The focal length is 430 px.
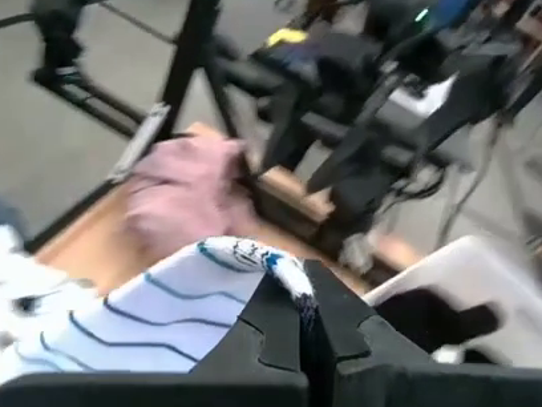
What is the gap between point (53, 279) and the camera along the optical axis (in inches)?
20.43

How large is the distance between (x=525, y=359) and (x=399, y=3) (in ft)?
1.660

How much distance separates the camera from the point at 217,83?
0.687 m

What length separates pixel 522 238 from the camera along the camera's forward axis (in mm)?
2884

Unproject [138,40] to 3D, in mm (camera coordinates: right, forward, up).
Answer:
(-880, 2790, 1076)

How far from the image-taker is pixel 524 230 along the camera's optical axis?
296.9 centimetres

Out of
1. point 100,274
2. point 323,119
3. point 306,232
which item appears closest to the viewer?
point 323,119

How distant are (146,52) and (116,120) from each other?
2.146 meters

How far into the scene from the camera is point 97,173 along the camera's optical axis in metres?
1.847

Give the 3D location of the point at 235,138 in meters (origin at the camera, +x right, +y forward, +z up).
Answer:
(-0.061, 0.715, 0.107)

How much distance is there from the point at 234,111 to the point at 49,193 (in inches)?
50.30

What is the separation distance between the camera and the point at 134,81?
2.432 meters

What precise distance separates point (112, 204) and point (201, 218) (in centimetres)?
17.0

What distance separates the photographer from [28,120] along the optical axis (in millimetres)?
1901

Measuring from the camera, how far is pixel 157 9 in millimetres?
3240

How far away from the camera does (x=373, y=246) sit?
2.800ft

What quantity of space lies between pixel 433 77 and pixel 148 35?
2.852 m

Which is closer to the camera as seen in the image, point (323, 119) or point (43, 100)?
point (323, 119)

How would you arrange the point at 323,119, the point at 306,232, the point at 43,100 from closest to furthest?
the point at 323,119 < the point at 306,232 < the point at 43,100

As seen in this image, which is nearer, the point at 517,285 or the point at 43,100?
the point at 517,285

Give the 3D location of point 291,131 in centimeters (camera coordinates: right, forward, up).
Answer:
(1.9, 42.7, 7.1)

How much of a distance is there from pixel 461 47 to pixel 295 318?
48.6cm

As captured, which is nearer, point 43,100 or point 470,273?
point 470,273
